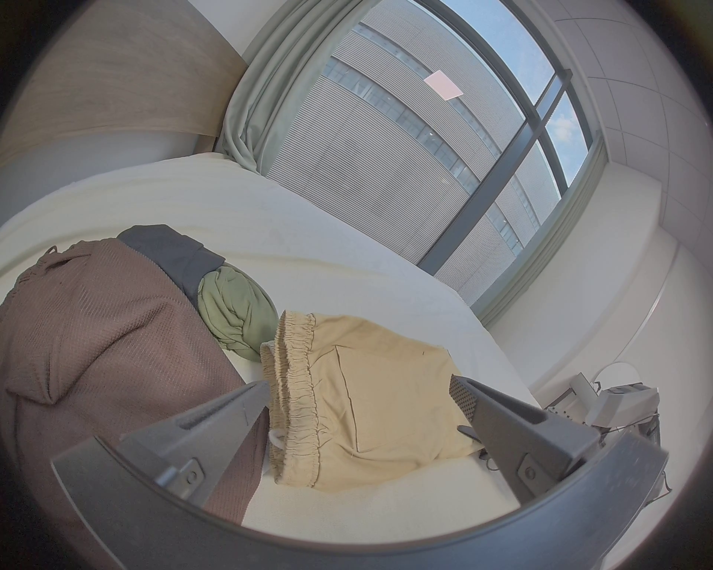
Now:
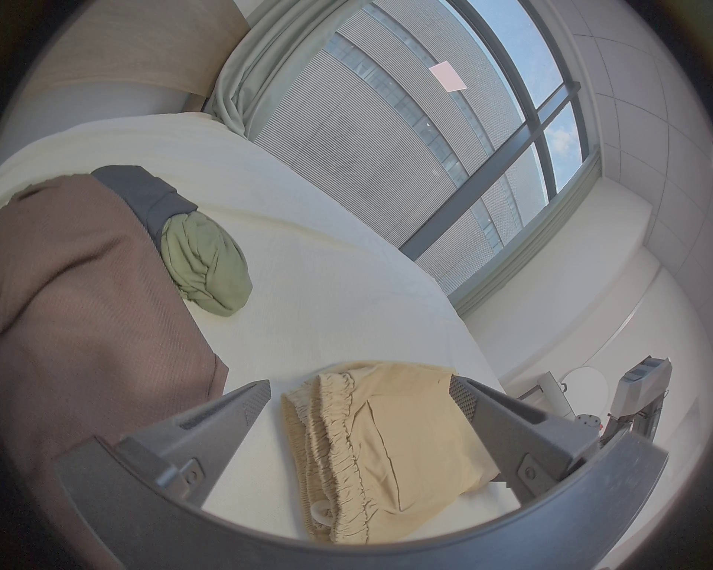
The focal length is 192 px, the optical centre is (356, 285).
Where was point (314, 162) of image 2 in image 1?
[326, 187]
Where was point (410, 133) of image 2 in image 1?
[415, 147]
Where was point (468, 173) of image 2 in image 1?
[478, 177]
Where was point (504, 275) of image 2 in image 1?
[526, 276]
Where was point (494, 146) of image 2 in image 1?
[499, 147]
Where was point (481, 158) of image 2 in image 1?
[488, 161]
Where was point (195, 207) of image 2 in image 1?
[222, 260]
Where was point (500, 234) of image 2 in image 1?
[518, 235]
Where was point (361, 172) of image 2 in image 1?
[372, 191]
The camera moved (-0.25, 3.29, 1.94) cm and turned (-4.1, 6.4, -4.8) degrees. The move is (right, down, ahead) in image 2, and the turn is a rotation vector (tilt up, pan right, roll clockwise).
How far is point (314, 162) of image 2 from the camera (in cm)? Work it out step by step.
In image 1: (326, 187)
Lens distortion: too large to triangulate
Depth by eye: about 97.1 cm
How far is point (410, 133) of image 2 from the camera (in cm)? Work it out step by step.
In image 1: (415, 147)
Lens distortion: too large to triangulate
Depth by eye: about 97.0 cm
